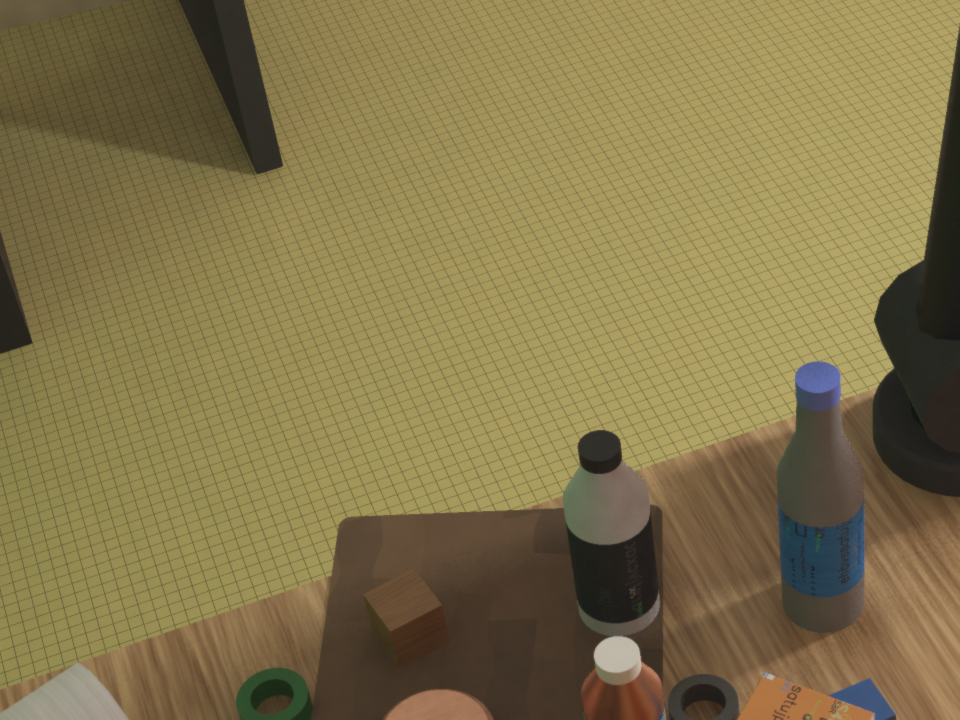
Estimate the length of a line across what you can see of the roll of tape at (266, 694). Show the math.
Actual size ≈ 5.3 cm
Endpoints: (237, 694), (309, 694)
Size in the image = 309 - 237 = 72 px
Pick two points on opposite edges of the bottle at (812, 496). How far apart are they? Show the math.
Actual size ≈ 5.9 cm
Endpoints: (777, 497), (863, 496)
Size in the image = sqrt((863 - 777)^2 + (497 - 496)^2) = 86 px
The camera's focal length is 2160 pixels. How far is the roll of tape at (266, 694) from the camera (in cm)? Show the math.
Depth = focal length * actual size / size in the image = 2160 * 5.3 / 72 = 159.0 cm
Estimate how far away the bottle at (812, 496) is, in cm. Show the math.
Depth = focal length * actual size / size in the image = 2160 * 5.9 / 86 = 148.2 cm
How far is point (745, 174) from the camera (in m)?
3.129
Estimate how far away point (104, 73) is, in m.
3.519
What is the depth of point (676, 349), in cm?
288.3
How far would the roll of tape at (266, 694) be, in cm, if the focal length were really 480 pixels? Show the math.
Depth = focal length * actual size / size in the image = 480 * 5.3 / 72 = 35.3 cm
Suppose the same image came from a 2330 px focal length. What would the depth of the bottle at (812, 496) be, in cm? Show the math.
Depth = focal length * actual size / size in the image = 2330 * 5.9 / 86 = 159.8 cm
